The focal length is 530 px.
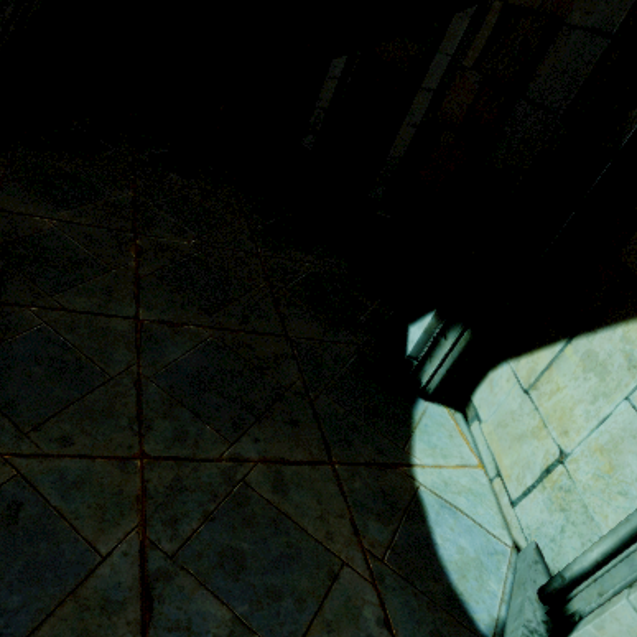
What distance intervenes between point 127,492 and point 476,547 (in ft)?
5.37

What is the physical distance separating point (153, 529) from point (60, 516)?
36cm

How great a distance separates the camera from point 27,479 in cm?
196

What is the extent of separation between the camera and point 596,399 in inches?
98.8

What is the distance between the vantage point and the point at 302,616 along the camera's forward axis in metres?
2.02

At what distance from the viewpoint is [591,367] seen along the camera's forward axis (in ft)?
8.46

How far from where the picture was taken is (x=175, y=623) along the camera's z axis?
182 cm

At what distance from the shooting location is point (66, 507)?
195 cm

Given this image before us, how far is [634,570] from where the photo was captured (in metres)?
2.03

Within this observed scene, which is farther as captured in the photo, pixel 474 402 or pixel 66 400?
pixel 474 402

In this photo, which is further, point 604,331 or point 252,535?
point 604,331

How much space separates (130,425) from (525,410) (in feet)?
6.57

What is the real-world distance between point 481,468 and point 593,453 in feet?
2.42

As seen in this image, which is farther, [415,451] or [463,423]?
[463,423]

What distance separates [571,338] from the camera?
2.74m

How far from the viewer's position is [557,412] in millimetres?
2706

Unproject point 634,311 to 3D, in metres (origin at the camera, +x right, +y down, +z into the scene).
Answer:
(1.33, -0.04, 2.44)

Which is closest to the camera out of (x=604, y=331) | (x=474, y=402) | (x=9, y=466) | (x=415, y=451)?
(x=9, y=466)

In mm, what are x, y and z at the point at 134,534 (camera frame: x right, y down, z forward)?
(-715, 822, 1983)

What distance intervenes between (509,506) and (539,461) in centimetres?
30

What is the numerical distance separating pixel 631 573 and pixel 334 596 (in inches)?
41.4

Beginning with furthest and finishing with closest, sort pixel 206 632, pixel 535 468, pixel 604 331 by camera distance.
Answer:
1. pixel 535 468
2. pixel 604 331
3. pixel 206 632

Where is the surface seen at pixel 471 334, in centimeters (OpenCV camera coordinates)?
(83, 8, 308)
